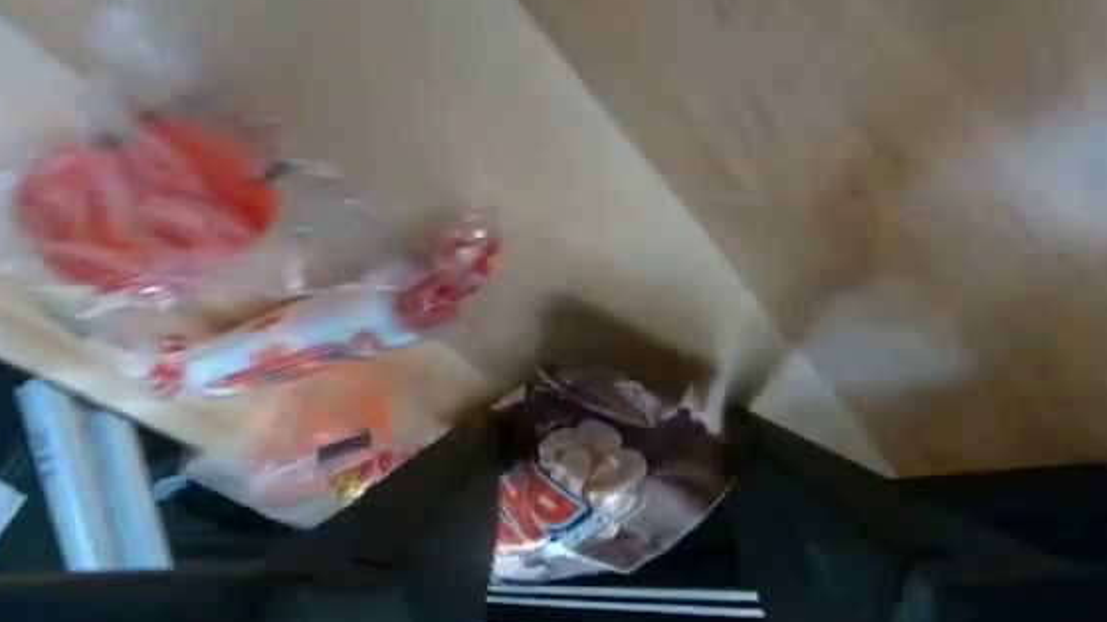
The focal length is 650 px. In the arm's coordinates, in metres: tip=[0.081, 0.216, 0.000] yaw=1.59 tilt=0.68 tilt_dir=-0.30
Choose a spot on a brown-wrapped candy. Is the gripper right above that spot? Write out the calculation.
Brown-wrapped candy: pixel (610, 482)
Where the gripper would land: (624, 436)
Gap right in the image ≈ -0.001 m
Gap up in the image ≈ 0.008 m (measured in the arm's xy plane; from this camera angle, the point appears below the landing spot)
Image right, in the arm's axes = (cos(yaw), sin(yaw)) = (cos(1.59), sin(1.59)) = (-0.019, 1.000)
Image up, in the arm's axes = (-sin(yaw), cos(yaw)) = (-1.000, -0.019)
Move = gap right · image right + gap up · image up = -0.001 · (-0.019, 1.000) + 0.008 · (-1.000, -0.019) = (-0.008, -0.001) m
New position = tip + move = (0.081, 0.216) + (-0.008, -0.001) = (0.073, 0.215) m
Length of the move = √((-0.008)² + (-0.001)²) = 0.008 m
Lined up (within 0.02 m)? 0.008 < 0.02, so yes
